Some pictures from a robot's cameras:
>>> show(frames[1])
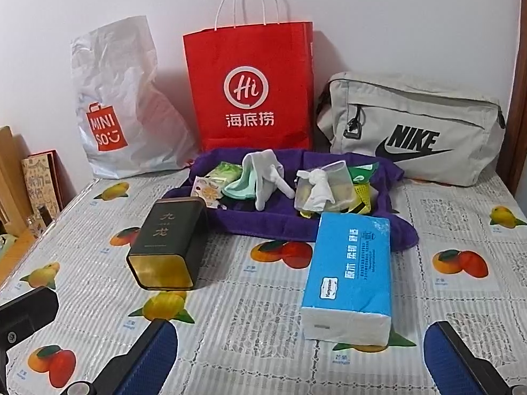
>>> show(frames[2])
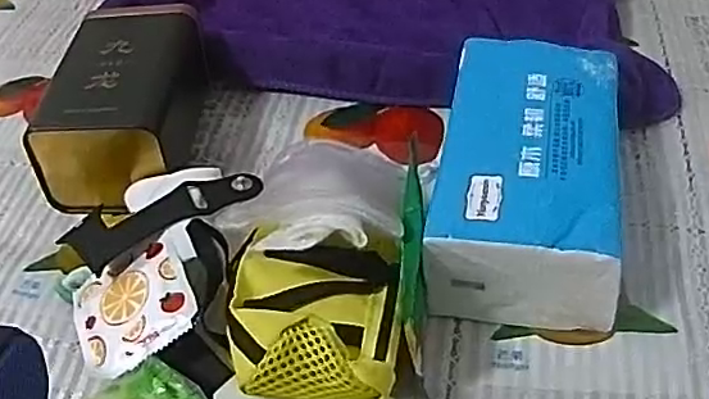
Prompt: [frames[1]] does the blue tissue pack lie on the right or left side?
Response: Right.

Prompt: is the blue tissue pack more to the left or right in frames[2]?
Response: Right.

